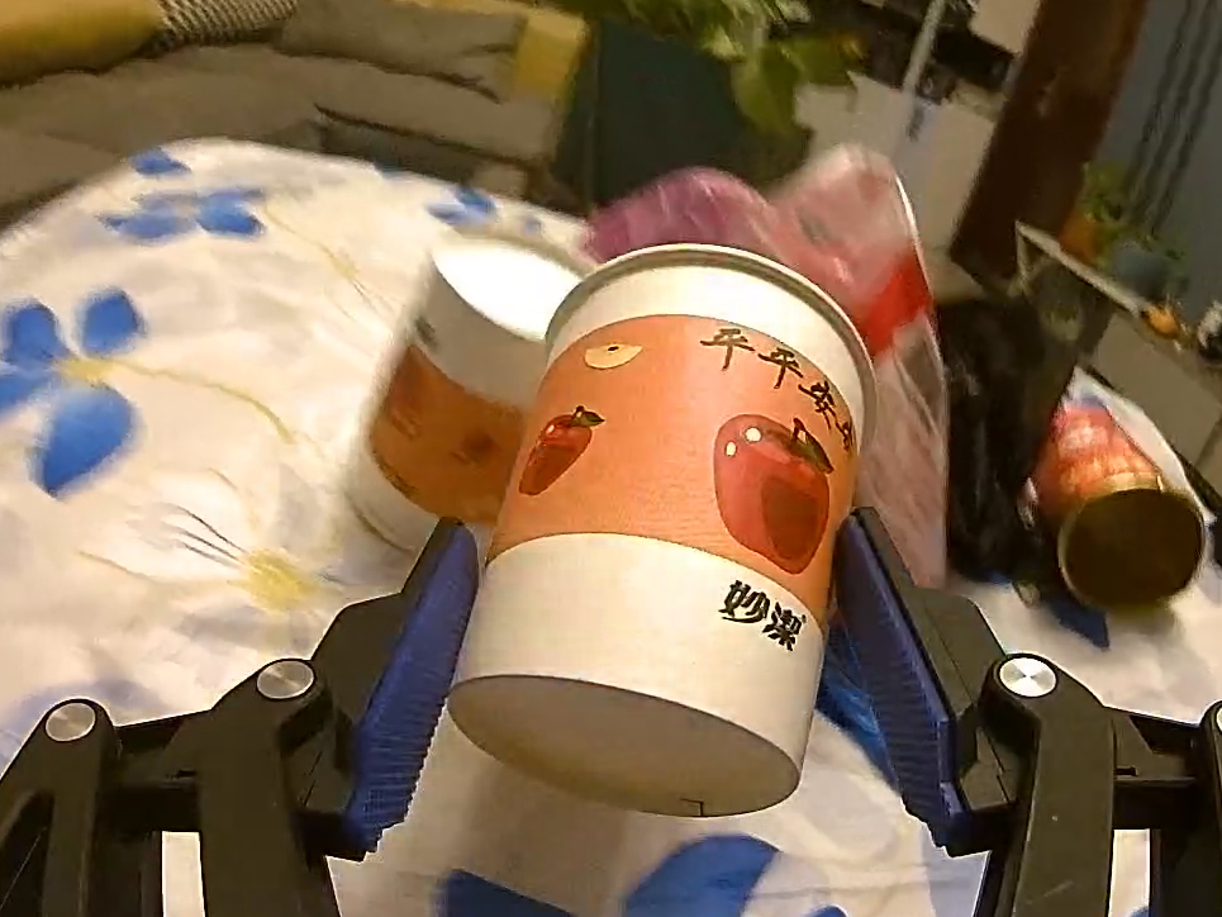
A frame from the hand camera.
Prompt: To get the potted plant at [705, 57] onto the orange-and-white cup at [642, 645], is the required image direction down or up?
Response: down

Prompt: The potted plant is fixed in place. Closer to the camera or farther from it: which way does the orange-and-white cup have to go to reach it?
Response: farther

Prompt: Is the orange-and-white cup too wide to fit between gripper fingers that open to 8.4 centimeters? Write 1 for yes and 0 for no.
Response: 0

